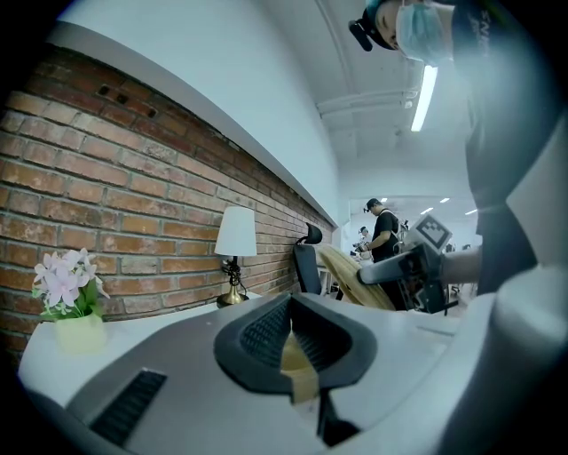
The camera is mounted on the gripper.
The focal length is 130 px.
Prompt: Is distance camera to point column 195, row 209 smaller than 0.56 meters? Answer yes or no.
Response: yes

Prompt: Point column 230, row 266 or point column 190, row 187: which one is nearer the camera? Reply in plain English.
Response: Between point column 230, row 266 and point column 190, row 187, the lens is nearest to point column 190, row 187.

Prompt: Point column 211, row 251 is less than 0.29 meters from camera, true? Answer yes or no.
Response: no

Prompt: What's the z-distance of point column 312, row 113 from the camera (m)? Reply in plain English.
Response: The z-distance from the camera to point column 312, row 113 is 1.285 meters.

